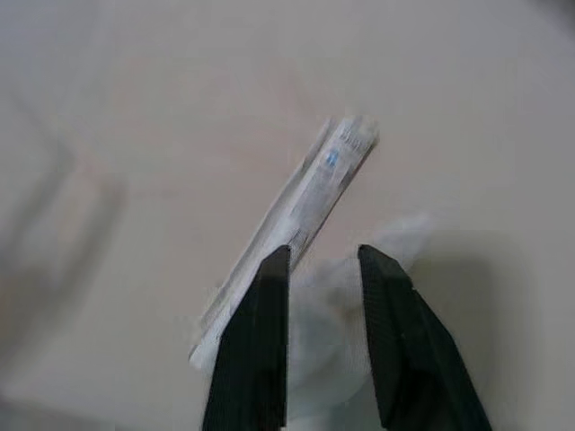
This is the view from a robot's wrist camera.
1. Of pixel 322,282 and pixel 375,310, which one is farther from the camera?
Pixel 322,282
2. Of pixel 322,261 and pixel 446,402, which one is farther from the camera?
Pixel 322,261
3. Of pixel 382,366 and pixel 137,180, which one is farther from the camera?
Pixel 137,180
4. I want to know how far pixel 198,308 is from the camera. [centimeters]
18.4cm
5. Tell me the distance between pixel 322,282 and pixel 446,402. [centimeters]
10.4cm
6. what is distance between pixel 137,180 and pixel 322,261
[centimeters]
13.5cm
